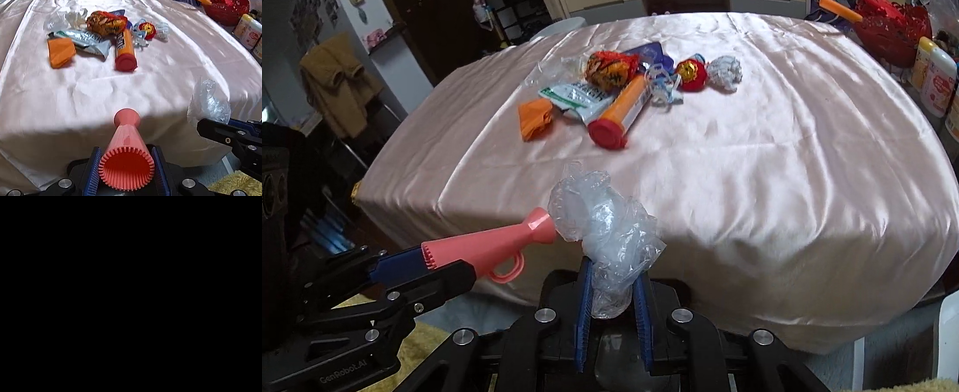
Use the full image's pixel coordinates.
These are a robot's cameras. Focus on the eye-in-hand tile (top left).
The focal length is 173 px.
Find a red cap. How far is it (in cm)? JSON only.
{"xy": [126, 63], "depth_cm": 24.7}
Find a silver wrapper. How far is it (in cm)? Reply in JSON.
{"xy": [84, 39], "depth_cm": 27.1}
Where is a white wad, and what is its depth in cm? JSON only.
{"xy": [161, 30], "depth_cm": 32.7}
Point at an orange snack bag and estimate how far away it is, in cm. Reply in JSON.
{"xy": [106, 23], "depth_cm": 26.4}
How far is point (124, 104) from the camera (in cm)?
21.8
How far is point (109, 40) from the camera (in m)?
0.297
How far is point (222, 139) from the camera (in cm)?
13.1
